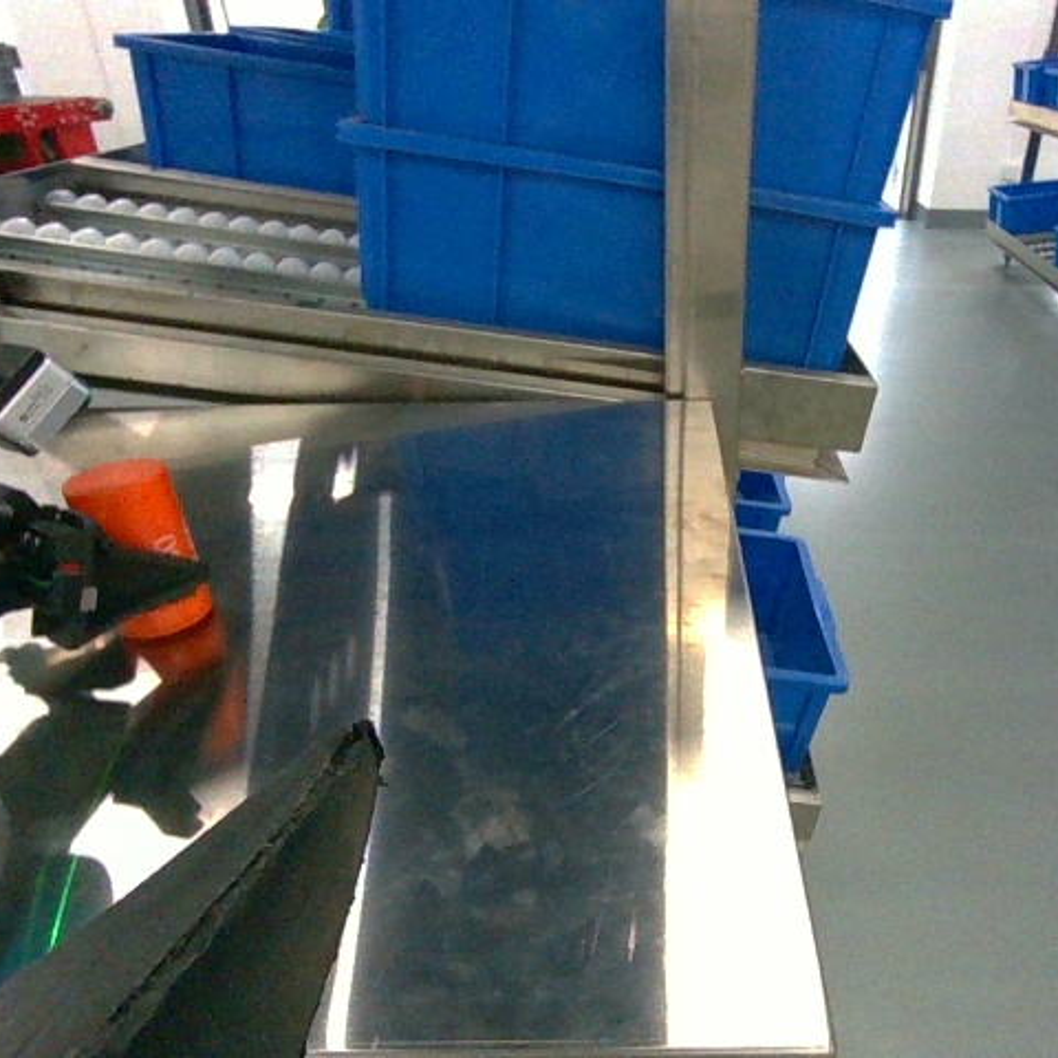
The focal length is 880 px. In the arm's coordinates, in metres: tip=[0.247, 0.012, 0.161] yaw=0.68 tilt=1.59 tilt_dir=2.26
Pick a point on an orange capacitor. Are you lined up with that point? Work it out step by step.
Orange capacitor: pixel (133, 501)
Going straight down, the gripper lands: below the picture
Offset right in the picture: about -0.264 m
Offset up in the picture: about 0.292 m
Picture right, in the arm's axes = (cos(yaw), sin(yaw)) = (cos(0.68), sin(0.68)) = (0.778, 0.629)
Picture up, in the arm's axes = (-sin(yaw), cos(yaw)) = (-0.629, 0.778)
Move = offset right * picture right + offset up * picture up = -0.264 * (0.778, 0.629) + 0.292 * (-0.629, 0.778) = (-0.389, 0.061) m
Goal = tip + move = (0.247, 0.012) + (-0.389, 0.061) = (-0.142, 0.073) m
Length of the move = sqrt((-0.389)^2 + 0.061^2) = 0.394 m
Lined up (within 0.02 m)? 0.394 >= 0.02, so no
